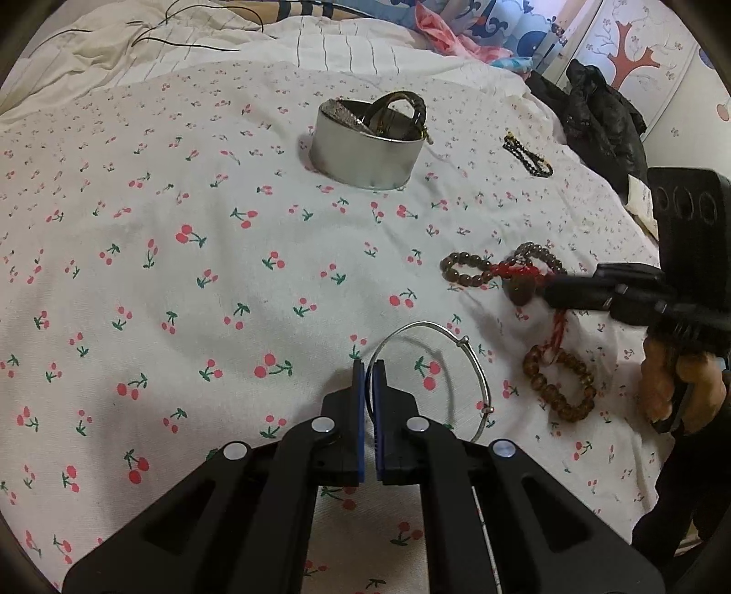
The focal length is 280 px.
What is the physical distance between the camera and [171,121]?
199 millimetres

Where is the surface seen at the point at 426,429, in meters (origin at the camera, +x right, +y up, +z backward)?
(0.019, -0.039, -0.077)

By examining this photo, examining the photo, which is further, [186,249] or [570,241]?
[570,241]

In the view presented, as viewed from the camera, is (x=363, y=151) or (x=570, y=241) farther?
(x=570, y=241)

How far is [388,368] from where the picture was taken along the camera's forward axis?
0.135 metres

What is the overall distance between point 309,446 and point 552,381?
0.176 meters

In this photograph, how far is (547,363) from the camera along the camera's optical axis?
0.167m

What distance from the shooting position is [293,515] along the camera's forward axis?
46mm

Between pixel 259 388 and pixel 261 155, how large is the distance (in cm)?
18.0

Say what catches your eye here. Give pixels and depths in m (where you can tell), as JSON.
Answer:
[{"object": "thin silver bangle", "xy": [475, 366]}, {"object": "cherry-print bed sheet", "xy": [183, 283], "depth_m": 0.130}, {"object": "black bracelet", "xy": [528, 158]}]

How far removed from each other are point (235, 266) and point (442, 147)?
0.279 meters

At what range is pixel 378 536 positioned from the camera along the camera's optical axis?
8.6 centimetres

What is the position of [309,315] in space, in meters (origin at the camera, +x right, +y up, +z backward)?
(-0.028, -0.009, -0.142)

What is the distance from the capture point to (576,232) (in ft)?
0.966

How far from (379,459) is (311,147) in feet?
0.799

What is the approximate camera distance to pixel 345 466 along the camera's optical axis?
6.7cm

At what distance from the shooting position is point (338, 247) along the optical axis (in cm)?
16.4

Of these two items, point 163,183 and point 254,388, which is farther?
point 163,183
